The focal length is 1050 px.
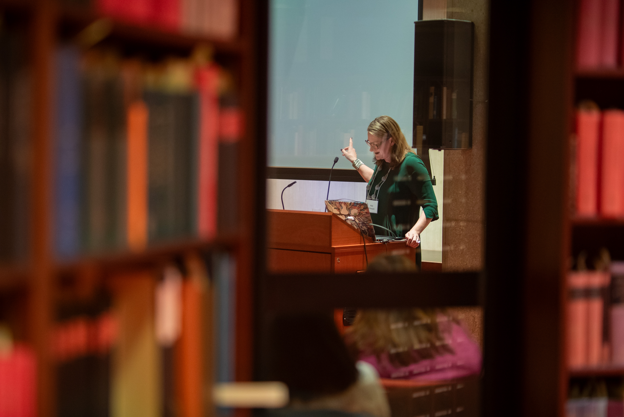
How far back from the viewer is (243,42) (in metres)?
2.63

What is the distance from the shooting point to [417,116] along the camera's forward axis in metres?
4.37

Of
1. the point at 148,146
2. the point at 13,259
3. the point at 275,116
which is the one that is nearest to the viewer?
the point at 13,259

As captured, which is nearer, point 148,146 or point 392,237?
point 148,146

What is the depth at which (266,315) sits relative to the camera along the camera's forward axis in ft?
11.2

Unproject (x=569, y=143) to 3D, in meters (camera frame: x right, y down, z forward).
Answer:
(0.80, -0.20, 3.29)

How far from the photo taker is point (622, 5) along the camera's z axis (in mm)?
3512

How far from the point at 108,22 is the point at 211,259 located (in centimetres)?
76

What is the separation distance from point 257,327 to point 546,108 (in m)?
1.19

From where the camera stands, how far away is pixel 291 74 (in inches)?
173

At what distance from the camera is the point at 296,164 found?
4.56 meters

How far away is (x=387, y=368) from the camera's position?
14.2 feet

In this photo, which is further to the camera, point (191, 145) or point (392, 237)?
point (392, 237)

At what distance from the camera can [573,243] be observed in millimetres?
3951

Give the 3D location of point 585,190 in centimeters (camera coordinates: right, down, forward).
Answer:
(88, -6, 339)

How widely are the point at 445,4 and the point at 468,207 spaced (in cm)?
96

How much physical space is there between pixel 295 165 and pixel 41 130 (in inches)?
113

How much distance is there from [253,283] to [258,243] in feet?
0.43

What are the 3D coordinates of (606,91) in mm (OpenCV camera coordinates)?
(1097, -435, 3926)

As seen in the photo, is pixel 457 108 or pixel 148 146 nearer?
pixel 148 146

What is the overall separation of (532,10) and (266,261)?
1.25m

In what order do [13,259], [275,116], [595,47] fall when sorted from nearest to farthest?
1. [13,259]
2. [595,47]
3. [275,116]

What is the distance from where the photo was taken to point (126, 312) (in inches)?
81.6
